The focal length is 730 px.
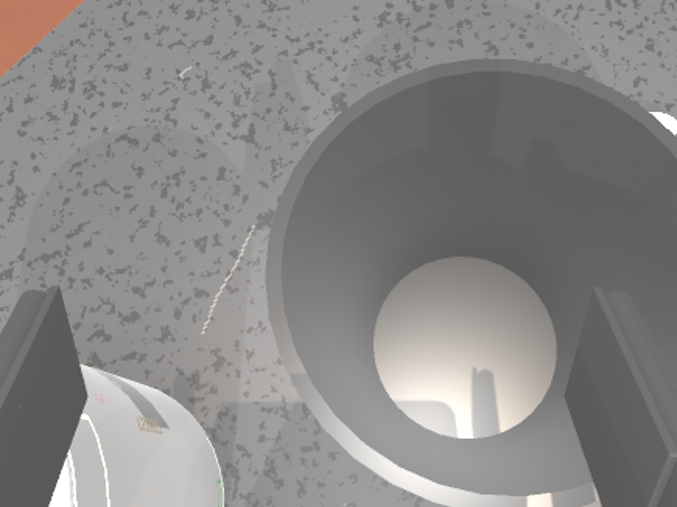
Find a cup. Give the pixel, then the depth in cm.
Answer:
[491, 274], 22.8 cm

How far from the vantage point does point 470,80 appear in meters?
0.15

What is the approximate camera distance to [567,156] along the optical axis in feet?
0.54

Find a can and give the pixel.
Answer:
(108, 489)

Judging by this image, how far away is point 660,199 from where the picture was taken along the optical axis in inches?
5.83

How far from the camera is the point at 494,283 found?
0.23 metres

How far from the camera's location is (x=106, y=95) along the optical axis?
264 millimetres

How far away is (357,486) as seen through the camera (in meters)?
0.22

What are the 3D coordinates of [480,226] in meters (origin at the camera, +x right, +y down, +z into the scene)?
(0.041, -0.008, 0.210)

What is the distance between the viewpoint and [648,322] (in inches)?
6.31

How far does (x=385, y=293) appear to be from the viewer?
0.23m

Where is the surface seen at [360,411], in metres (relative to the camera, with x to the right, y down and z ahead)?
(0.005, 0.033, 0.157)

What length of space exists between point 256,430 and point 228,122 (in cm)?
10.5
